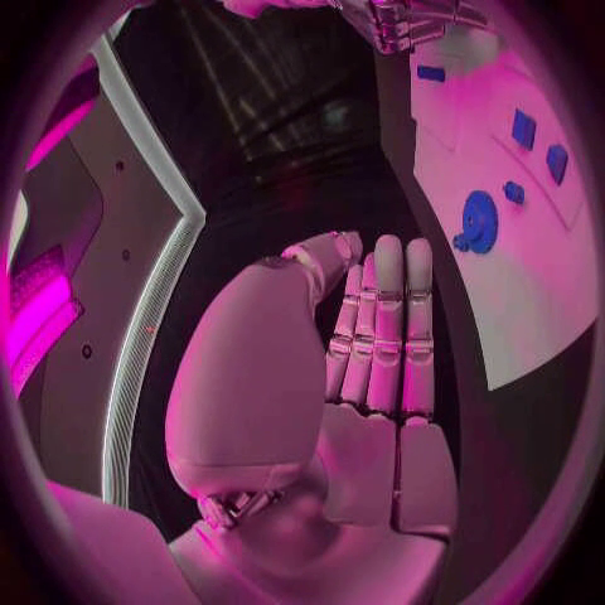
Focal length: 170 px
What's the range from the camera to the spot at pixel [178, 247]? Roughly is fine.
About 1.5 metres

depth of the spot at pixel [151, 259]
Roughly is fine.
About 1.3 metres

i need the depth for the spot at pixel [179, 250]
Roughly is fine.
About 1.5 metres

From the camera, how far is the spot at pixel [163, 265]? Roughly is fine.
About 1.4 metres

